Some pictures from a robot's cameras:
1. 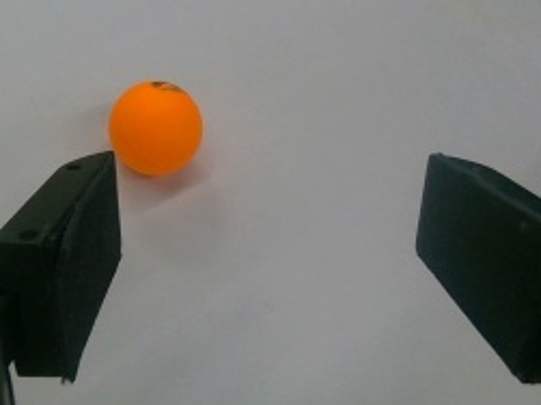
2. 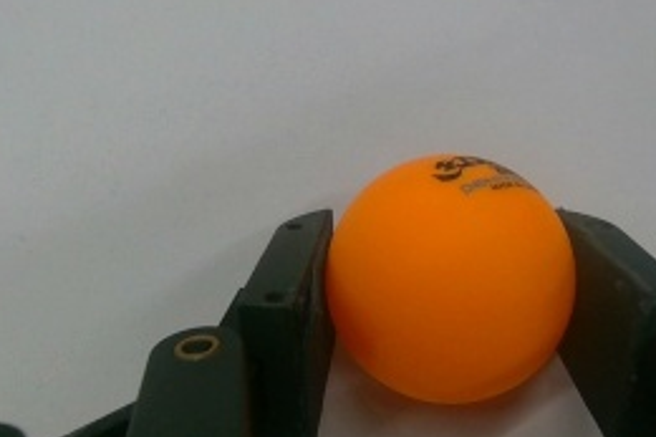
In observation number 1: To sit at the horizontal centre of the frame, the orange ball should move right.
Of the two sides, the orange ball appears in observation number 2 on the right.
